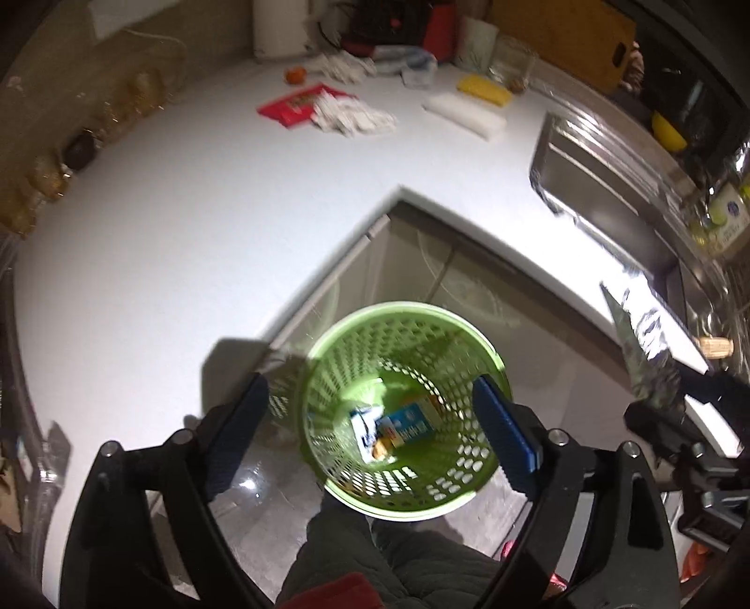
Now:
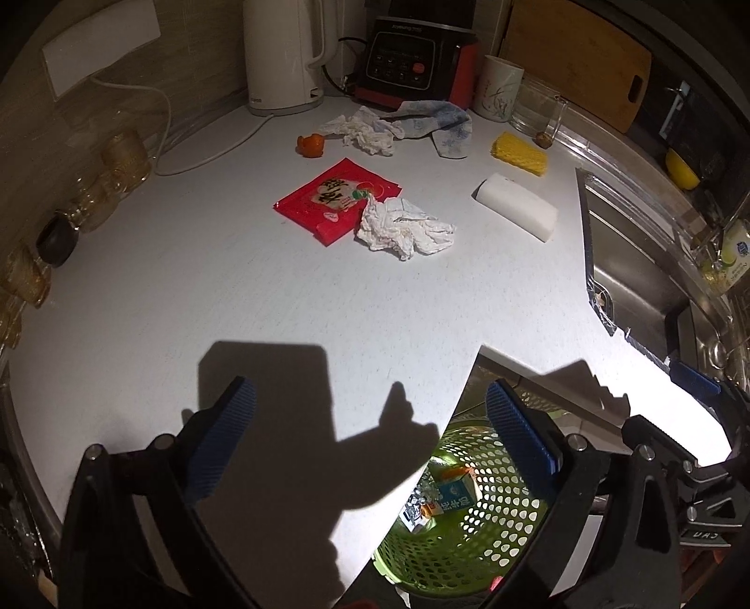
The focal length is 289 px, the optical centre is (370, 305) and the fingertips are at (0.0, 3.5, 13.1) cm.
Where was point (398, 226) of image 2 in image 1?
[344, 112]
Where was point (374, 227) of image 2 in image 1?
[324, 112]
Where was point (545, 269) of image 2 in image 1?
[483, 155]
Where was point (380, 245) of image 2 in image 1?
[329, 126]
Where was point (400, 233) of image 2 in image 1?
[344, 116]
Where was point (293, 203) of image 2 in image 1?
[271, 106]
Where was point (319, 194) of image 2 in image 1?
[292, 102]
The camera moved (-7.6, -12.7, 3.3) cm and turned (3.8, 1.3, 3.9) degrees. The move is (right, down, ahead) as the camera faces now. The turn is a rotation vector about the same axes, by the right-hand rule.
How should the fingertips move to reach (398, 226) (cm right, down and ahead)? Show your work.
Same point in image 1: (344, 112)
Lens distortion: too large to triangulate
Depth by eye ≈ 25.6 cm
Right of the camera ≈ 2.5 cm
Down from the camera ≈ -7.2 cm
From the fingertips = (right, down, depth) - fingertips = (2.5, -7.2, 25.6) - (0.0, 3.5, 13.1) = (2.5, -10.7, 12.5) cm
Between the fingers? no
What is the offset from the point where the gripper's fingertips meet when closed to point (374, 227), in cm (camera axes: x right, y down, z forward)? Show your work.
Same point in image 1: (324, 112)
Lens distortion: too large to triangulate
Depth by eye ≈ 24.9 cm
Right of the camera ≈ 0.3 cm
Down from the camera ≈ -6.9 cm
From the fingertips = (right, down, depth) - fingertips = (0.3, -6.9, 24.9) - (0.0, 3.5, 13.1) = (0.3, -10.4, 11.8) cm
Between the fingers? no
